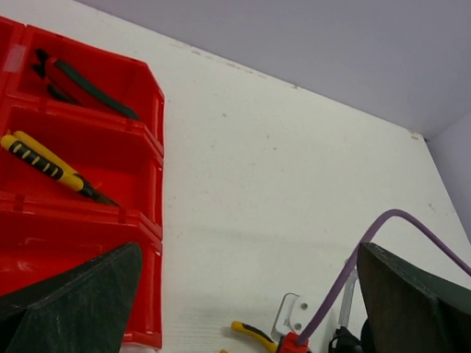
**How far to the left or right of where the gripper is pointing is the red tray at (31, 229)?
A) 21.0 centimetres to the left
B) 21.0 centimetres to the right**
A

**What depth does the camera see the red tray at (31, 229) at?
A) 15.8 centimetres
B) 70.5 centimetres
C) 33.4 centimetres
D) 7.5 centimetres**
C

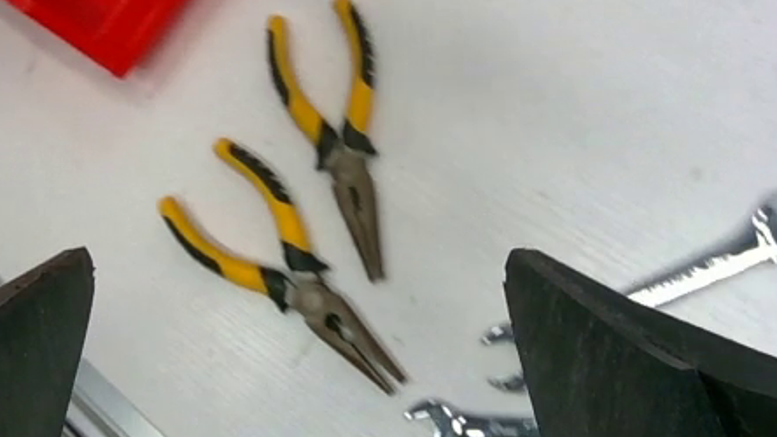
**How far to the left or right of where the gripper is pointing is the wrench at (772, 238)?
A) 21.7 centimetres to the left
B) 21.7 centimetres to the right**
B

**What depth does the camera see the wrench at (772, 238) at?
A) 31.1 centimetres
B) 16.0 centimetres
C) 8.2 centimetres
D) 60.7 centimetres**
A

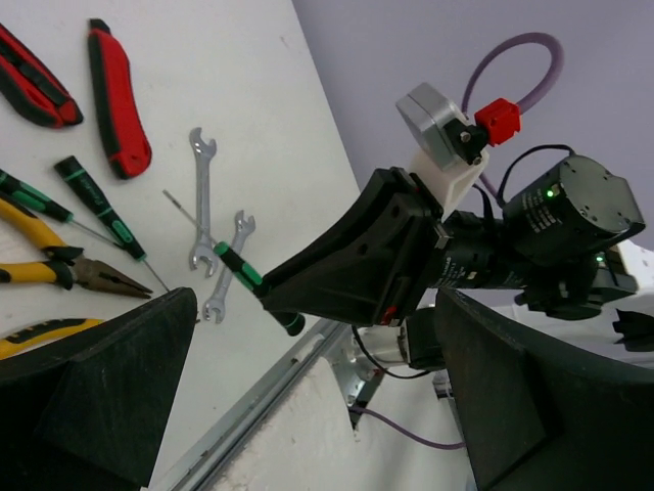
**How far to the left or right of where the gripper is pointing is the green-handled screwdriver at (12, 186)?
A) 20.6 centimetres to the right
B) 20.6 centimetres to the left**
B

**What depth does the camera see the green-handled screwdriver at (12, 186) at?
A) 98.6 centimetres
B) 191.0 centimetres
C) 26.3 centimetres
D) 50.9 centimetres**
C

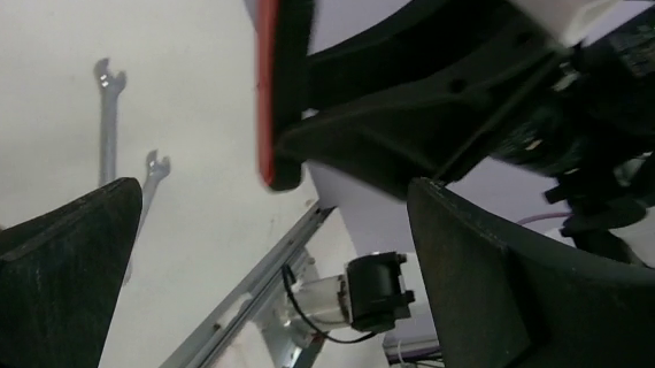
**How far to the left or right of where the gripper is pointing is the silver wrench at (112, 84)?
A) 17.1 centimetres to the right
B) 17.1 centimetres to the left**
B

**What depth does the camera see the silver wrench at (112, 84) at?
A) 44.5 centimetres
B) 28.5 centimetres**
A

